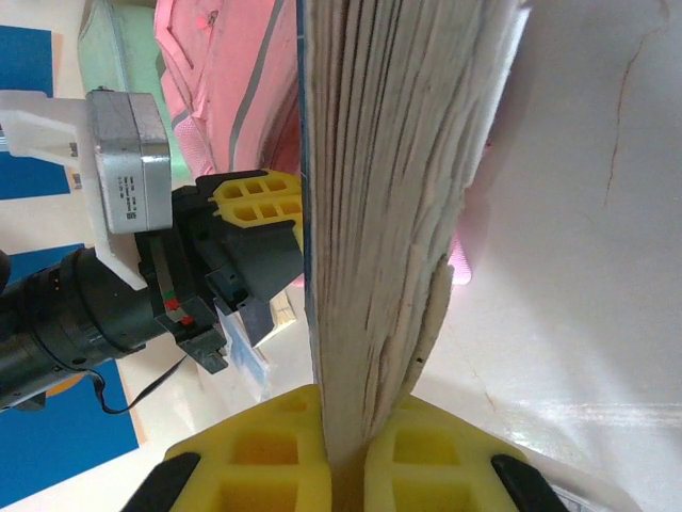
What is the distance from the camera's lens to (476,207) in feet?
0.835

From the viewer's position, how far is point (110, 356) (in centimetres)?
21.3

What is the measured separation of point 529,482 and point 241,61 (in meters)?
0.330

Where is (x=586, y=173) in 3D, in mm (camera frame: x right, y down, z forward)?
(121, -40, 202)

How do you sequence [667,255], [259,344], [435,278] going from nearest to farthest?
1. [435,278]
2. [667,255]
3. [259,344]

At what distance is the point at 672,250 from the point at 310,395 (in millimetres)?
183

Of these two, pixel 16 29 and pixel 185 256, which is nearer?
pixel 185 256

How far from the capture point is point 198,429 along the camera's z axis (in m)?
0.848

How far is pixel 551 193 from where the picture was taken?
0.217m

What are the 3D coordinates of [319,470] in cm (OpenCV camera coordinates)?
(-0.3, 3.1, 6.0)

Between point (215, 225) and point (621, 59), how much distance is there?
19.8 centimetres

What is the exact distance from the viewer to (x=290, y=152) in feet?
0.906

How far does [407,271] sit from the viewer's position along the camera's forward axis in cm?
6.4

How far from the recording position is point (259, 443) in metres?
0.073

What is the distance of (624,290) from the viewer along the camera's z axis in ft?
0.653

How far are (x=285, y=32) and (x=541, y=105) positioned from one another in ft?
0.508

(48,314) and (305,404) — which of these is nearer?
(305,404)
